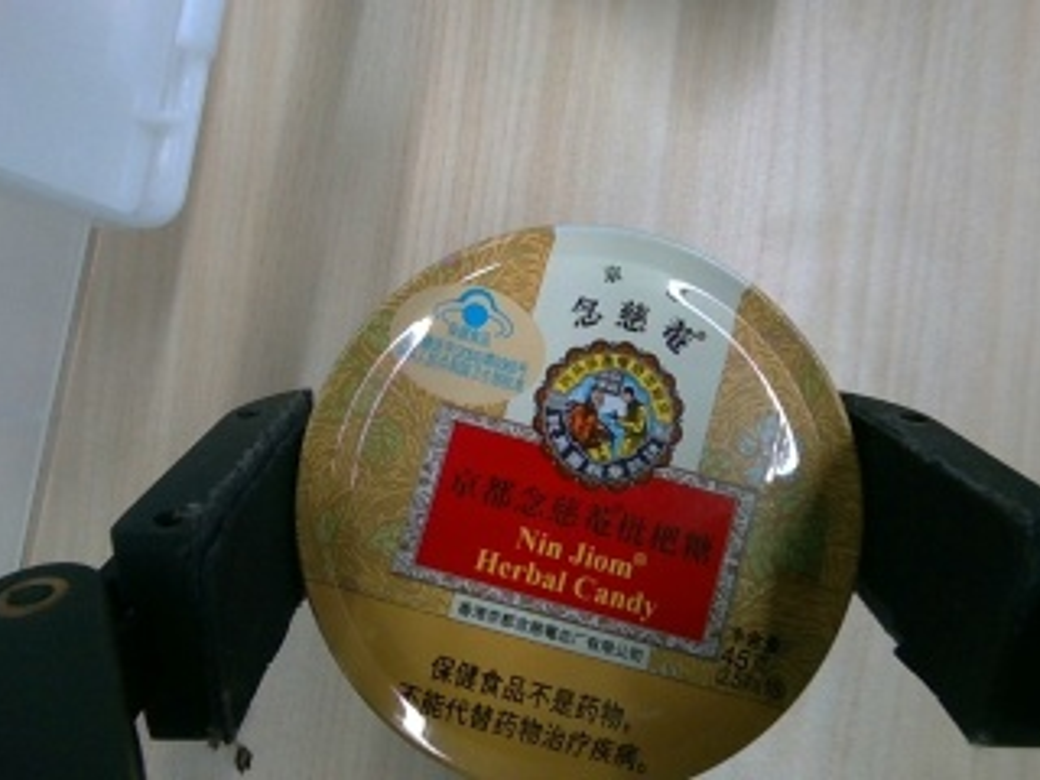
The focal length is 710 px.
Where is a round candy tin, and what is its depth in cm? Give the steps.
Position in the image: (580, 495)
Opposite edges: (300, 502), (859, 502)
Span in pixels = 859 - 300 = 559 px
Physical span ≈ 6.5 cm
Distance = focal length · physical span / span in pixels = 710 · 6.5 / 559 = 8.3 cm
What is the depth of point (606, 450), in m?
0.079
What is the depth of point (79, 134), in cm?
8.3
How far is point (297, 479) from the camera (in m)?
0.086
